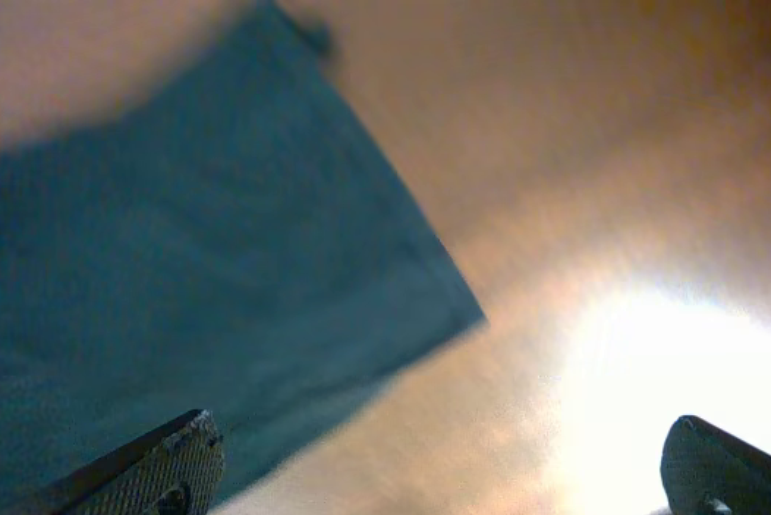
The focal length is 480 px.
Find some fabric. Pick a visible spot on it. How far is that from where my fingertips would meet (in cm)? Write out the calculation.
Where the fingertips would meet: pixel (439, 437), depth ≈ 9.5 cm
Fabric: pixel (217, 272), depth ≈ 41.9 cm
Forward = object depth − fingertip depth = 41.9 − 9.5 = 32.4 cm
Right of the fingertips ≈ -19.7 cm
Down from the fingertips ≈ -2.6 cm
Straight-line distance = √(forward² + right² + down²) = √(32.4² + (-19.7)² + (-2.6)²) = 38.0 cm
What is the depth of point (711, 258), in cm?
42.8
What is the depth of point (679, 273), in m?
0.428
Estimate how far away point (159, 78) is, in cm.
41.6
